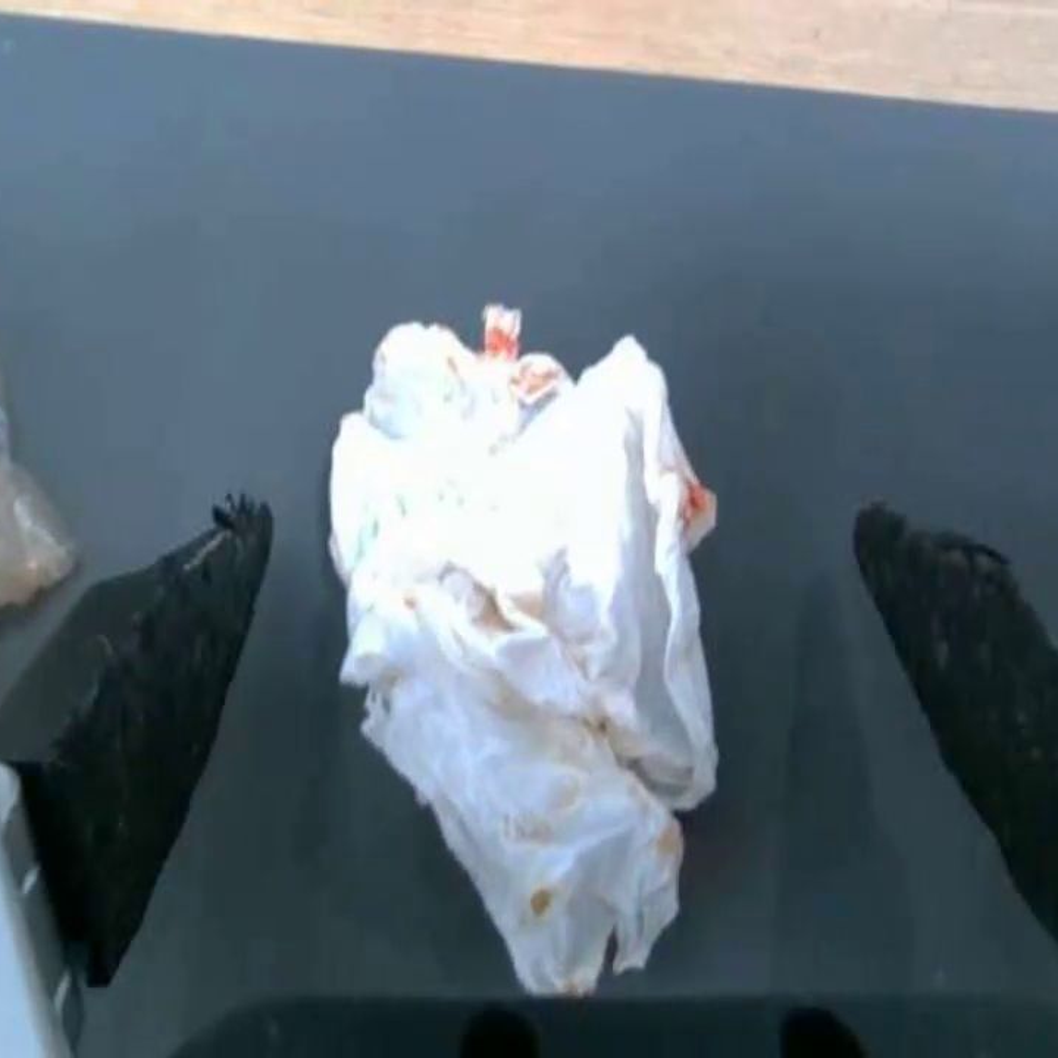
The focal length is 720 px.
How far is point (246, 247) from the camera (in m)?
0.144
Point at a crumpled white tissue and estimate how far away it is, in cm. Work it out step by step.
Position in the image: (529, 648)
Opposite edges: (346, 651), (703, 647)
Span in the image = sqrt((703 - 346)^2 + (651 - 647)^2) = 357 px
Actual span ≈ 4.9 cm
Depth = focal length * actual span / span in the image = 720 * 4.9 / 357 = 9.9 cm
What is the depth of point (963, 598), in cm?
9.6
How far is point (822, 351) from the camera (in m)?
0.148
